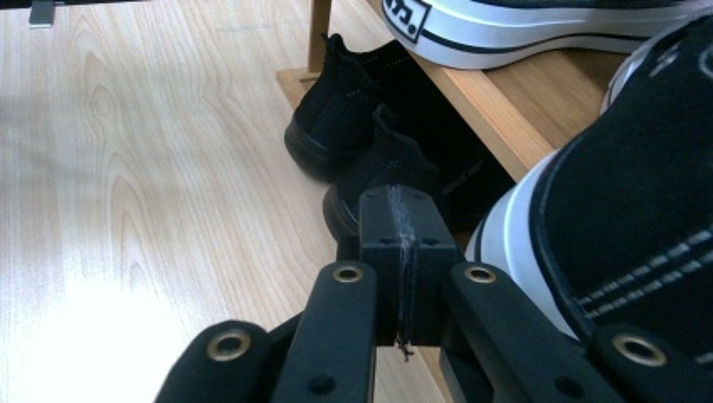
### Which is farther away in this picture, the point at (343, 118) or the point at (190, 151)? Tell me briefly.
the point at (190, 151)

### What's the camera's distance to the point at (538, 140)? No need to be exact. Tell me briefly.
The camera is 6in from the point at (538, 140).

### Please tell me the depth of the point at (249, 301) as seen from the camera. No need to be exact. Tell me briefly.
Close to 11in.

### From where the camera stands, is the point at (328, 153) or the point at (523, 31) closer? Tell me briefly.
the point at (523, 31)

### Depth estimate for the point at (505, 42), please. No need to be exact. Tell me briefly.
The depth is 6in.

